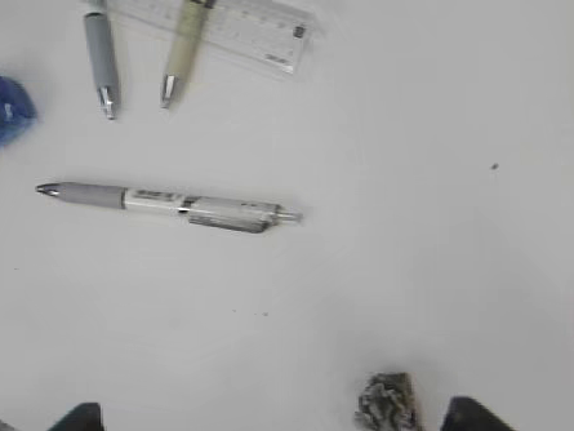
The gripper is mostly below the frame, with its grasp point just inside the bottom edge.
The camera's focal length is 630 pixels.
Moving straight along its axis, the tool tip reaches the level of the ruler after 25 centimetres.
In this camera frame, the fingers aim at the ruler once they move up.
